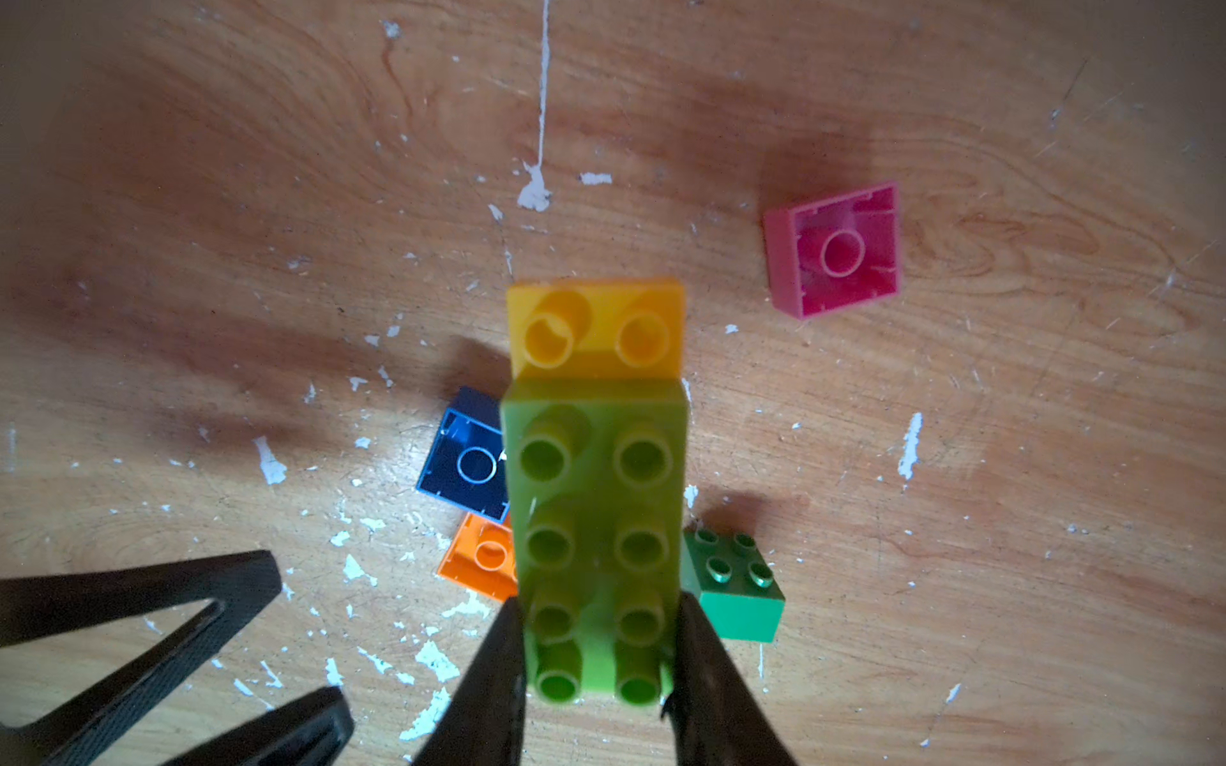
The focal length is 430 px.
<question>To make the blue brick at (466, 466)'s bounding box enclose the green brick at (742, 602) as well, do you extend it on the right or left side?</question>
<answer>right</answer>
<question>If the green brick at (742, 602) and the orange brick at (479, 562) swapped places, on which side of the orange brick at (479, 562) would the green brick at (742, 602) then be in the image, left or right?</question>
<answer>left</answer>
<question>If a depth map placed the yellow brick at (585, 328) at the distance where the blue brick at (466, 466) really is, would the mapped distance for the yellow brick at (585, 328) be too low or too high?</question>
<answer>too high</answer>
<question>If the yellow brick at (585, 328) is ranked as more distant from the camera than the blue brick at (466, 466), is that ranking correct or wrong?</question>
<answer>wrong</answer>
